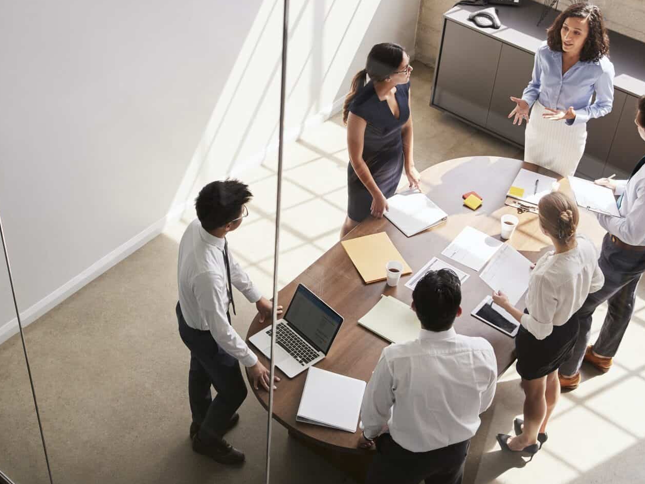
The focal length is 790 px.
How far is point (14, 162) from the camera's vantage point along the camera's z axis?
257 cm

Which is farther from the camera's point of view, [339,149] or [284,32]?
[339,149]

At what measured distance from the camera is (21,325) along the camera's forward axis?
274cm

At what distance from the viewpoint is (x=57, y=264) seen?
263cm

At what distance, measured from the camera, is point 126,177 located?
2.42 metres

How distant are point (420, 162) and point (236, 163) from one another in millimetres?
1765

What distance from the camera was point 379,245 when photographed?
10.9ft

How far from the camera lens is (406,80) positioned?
2.94 meters

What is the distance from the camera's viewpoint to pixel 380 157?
121 inches

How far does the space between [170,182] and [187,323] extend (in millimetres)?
417

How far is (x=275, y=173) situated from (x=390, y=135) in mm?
1220

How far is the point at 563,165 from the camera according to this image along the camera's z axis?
12.9ft

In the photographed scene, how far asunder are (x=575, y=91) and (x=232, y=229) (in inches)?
97.7

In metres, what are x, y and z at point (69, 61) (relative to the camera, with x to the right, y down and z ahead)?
(-0.77, -0.55, 2.41)

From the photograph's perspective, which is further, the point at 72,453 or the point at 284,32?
the point at 72,453

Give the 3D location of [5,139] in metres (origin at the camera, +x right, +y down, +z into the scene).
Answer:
(-1.02, -0.33, 2.54)

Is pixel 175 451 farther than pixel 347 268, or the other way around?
pixel 347 268

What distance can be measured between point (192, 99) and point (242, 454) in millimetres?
1056

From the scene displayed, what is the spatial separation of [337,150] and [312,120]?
0.20 metres

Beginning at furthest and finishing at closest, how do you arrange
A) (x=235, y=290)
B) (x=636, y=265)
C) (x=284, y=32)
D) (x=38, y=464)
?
(x=636, y=265)
(x=38, y=464)
(x=235, y=290)
(x=284, y=32)

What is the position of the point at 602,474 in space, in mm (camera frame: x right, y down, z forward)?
(1255, 1040, 3567)

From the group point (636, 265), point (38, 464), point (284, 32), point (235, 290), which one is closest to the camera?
point (284, 32)

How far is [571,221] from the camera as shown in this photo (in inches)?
109
